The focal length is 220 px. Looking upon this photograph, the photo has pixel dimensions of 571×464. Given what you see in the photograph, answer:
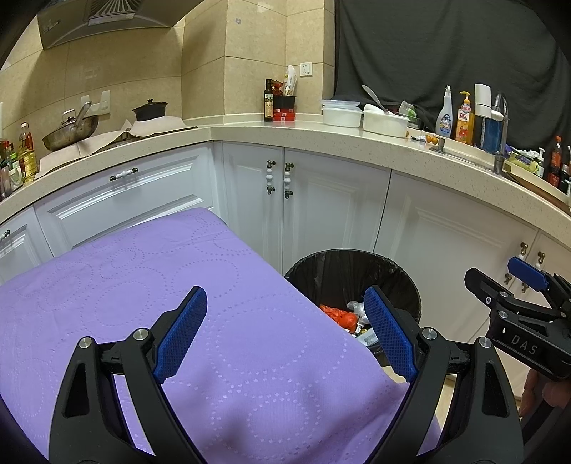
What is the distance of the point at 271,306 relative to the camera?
0.884 ft

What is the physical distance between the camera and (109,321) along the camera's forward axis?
21.1 cm

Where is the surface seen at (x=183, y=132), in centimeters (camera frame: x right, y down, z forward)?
(-40.8, -38.9, 74.2)

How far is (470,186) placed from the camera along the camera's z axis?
34.2 cm

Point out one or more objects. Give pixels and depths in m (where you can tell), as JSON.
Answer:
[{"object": "purple-clothed table", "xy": [150, 285], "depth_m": 0.282}, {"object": "black liner", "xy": [353, 266], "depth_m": 0.500}, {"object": "wok", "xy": [70, 132]}]

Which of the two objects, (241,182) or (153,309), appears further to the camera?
(241,182)

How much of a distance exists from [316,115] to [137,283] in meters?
1.17

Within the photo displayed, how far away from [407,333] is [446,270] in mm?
546

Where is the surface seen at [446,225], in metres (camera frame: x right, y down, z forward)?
(0.386, -0.013, 0.434)

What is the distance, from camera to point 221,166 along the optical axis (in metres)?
0.91

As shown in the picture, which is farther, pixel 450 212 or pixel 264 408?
pixel 450 212

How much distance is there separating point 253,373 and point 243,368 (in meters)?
0.01

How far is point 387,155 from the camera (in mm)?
450

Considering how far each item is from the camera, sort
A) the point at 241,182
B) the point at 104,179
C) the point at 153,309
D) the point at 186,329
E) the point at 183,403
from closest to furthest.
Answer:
the point at 186,329
the point at 183,403
the point at 153,309
the point at 104,179
the point at 241,182

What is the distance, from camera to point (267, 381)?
0.18 metres

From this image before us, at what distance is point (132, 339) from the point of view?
0.06 m

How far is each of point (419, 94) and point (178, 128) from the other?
1.12 metres

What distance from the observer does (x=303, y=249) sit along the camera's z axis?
793mm
